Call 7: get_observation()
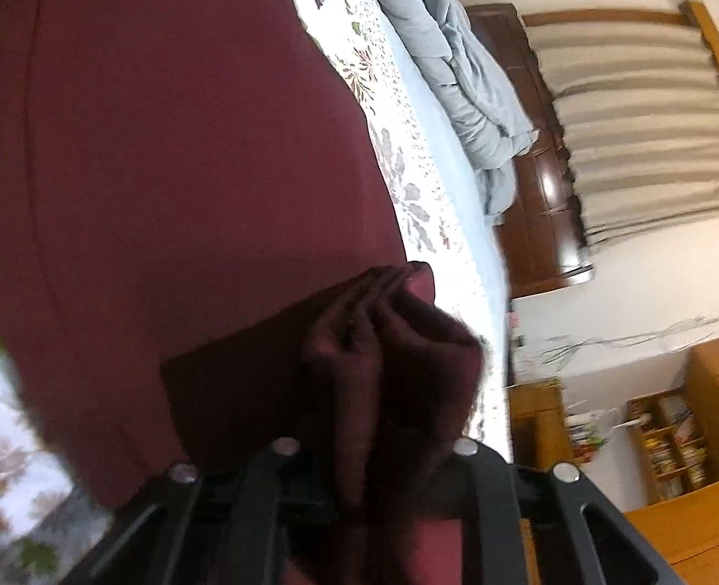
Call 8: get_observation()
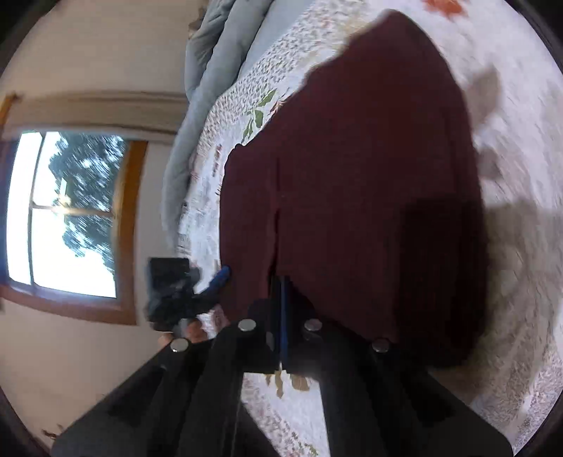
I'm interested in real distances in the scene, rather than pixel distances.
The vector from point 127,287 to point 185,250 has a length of 1.04 m.
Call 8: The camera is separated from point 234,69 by 0.57 m.
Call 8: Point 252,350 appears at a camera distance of 0.07 m.
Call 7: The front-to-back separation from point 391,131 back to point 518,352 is 1.55 m.
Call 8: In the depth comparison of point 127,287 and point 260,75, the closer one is point 260,75.
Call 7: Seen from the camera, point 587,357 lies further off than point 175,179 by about 1.86 m.
